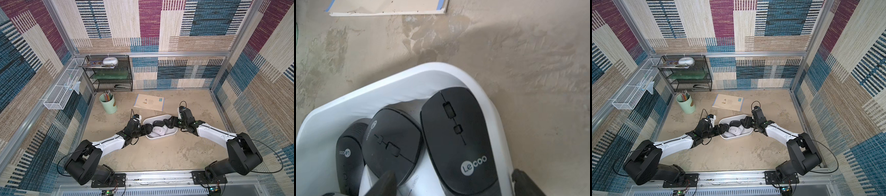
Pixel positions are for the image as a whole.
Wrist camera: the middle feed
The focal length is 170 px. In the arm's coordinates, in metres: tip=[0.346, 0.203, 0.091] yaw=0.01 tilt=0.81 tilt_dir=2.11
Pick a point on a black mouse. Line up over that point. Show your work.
Black mouse: at (458, 145)
Where the gripper would land: (476, 170)
Error right in the image: about -0.015 m
Error up in the image: about 0.015 m
Image right, in the arm's axes = (cos(yaw), sin(yaw)) = (cos(0.01), sin(0.01)) = (1.000, 0.010)
Image up, in the arm's axes = (-sin(yaw), cos(yaw)) = (-0.010, 1.000)
Move = error right * image right + error up * image up = -0.015 * (1.000, 0.010) + 0.015 * (-0.010, 1.000) = (-0.015, 0.015) m
New position = tip + move = (0.346, 0.203) + (-0.015, 0.015) = (0.331, 0.218) m
Length of the move = sqrt((-0.015)^2 + 0.015^2) = 0.021 m
Lined up to begin with (within 0.02 m)? 0.021 >= 0.02, so no
